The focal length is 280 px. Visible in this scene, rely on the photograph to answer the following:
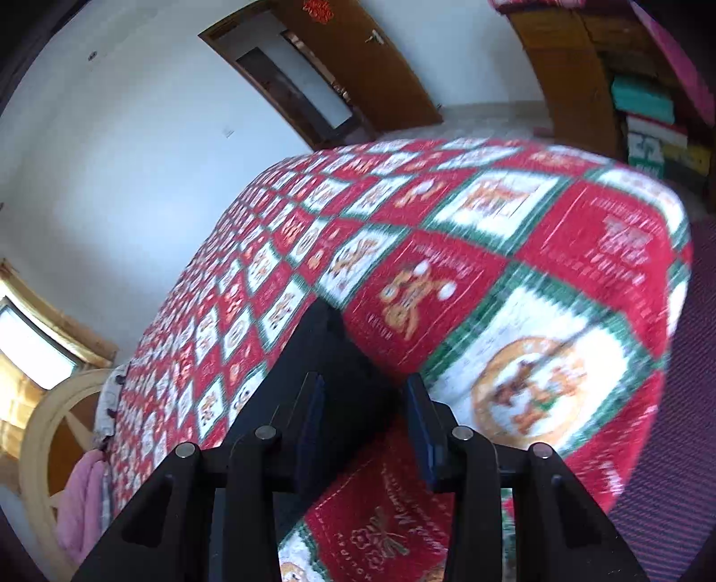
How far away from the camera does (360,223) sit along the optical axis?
29.6cm

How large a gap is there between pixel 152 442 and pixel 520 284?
76.1 centimetres

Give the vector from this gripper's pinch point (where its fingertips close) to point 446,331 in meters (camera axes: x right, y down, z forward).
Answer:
(0.041, -0.025, 0.002)

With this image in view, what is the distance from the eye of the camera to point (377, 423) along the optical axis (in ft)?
0.436

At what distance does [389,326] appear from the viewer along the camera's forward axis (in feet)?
0.531

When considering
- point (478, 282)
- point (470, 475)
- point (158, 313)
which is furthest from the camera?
point (158, 313)

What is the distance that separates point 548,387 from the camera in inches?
3.33

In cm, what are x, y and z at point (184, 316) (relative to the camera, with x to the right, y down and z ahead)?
(-54.5, 2.5, 73.0)

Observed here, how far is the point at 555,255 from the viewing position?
109 mm

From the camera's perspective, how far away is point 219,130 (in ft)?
5.622

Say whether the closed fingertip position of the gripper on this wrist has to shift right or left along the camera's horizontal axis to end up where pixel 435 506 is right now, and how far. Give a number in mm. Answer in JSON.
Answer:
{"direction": "right", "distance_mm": 30}

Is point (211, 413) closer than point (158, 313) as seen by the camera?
Yes

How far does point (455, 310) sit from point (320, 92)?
4358mm

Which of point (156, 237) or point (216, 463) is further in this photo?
point (156, 237)

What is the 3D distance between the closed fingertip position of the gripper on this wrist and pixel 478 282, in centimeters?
7.8

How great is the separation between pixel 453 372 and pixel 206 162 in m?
2.463

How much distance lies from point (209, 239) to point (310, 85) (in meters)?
3.330

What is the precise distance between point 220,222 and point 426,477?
1.550m

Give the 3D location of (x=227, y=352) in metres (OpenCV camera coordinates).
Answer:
(-0.213, 0.070, 0.402)

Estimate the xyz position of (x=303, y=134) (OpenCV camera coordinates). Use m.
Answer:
(-0.520, -1.583, 2.109)

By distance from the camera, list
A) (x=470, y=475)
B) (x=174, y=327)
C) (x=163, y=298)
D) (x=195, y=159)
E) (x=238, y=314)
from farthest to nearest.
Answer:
(x=163, y=298) > (x=195, y=159) > (x=174, y=327) > (x=238, y=314) > (x=470, y=475)

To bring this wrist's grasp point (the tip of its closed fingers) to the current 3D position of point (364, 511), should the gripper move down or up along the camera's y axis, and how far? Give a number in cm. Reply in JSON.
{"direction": "down", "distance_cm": 6.2}

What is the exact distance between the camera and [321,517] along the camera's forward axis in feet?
0.398

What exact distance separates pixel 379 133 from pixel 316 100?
1.489 m

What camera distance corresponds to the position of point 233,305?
0.503 m

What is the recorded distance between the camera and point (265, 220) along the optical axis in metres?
0.686

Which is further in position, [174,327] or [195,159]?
[195,159]
